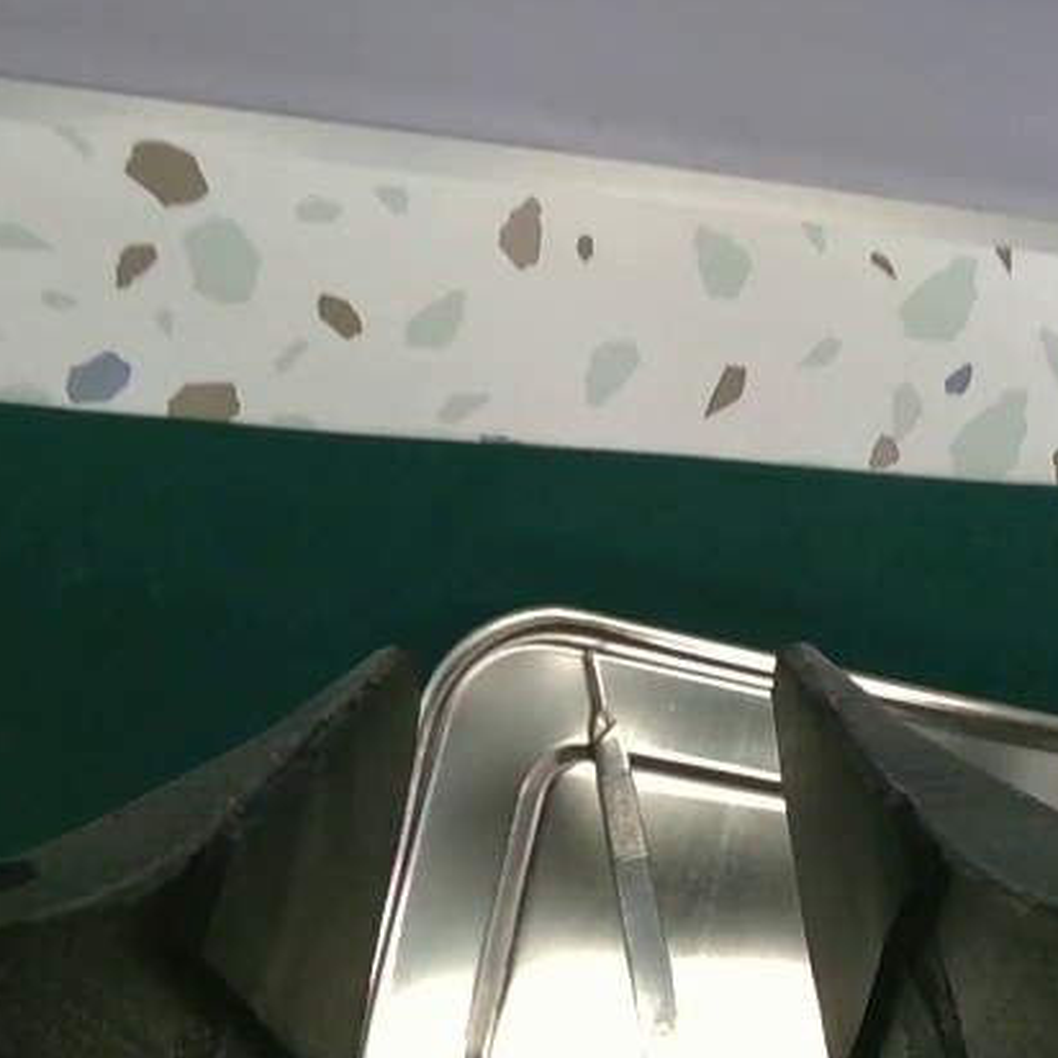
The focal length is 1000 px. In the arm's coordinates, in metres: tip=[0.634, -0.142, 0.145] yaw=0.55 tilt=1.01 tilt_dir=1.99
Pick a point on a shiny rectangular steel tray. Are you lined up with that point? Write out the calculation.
Shiny rectangular steel tray: at (502, 987)
Where the gripper would land if lowered vertically: (522, 657)
Gap right in the image ≈ -0.004 m
Gap up in the image ≈ -0.083 m
Image right, in the arm's axes = (cos(yaw), sin(yaw)) = (cos(0.55), sin(0.55)) = (0.853, 0.523)
Image up, in the arm's axes = (-sin(yaw), cos(yaw)) = (-0.523, 0.853)
Move = gap right × image right + gap up × image up = -0.004 × (0.853, 0.523) + (-0.083) × (-0.523, 0.853) = (0.040, -0.073) m
Goal = tip + move = (0.634, -0.142) + (0.040, -0.073) = (0.674, -0.215) m
Distance to move = √(0.040² + (-0.073)²) = 0.083 m
Lined up (within 0.02 m)? 0.083 ≥ 0.02, so no
